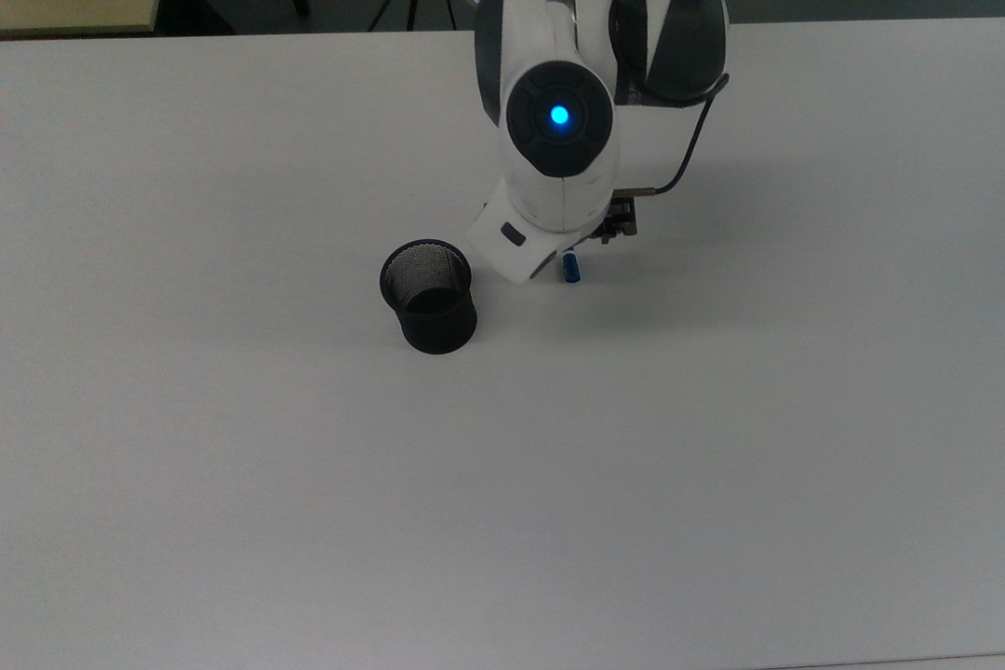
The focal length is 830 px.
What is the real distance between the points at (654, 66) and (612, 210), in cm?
20.8
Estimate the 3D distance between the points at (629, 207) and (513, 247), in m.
0.15
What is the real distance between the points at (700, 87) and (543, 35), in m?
0.12
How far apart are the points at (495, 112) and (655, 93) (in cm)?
11.7
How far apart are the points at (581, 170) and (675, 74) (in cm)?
11.2
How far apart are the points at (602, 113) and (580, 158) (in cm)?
3.3
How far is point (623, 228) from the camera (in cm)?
80.3
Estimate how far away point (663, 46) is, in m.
0.58
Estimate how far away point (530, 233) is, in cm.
66.6
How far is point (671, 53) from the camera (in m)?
0.58
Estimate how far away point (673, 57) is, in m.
0.58
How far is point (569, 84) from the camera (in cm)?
53.0
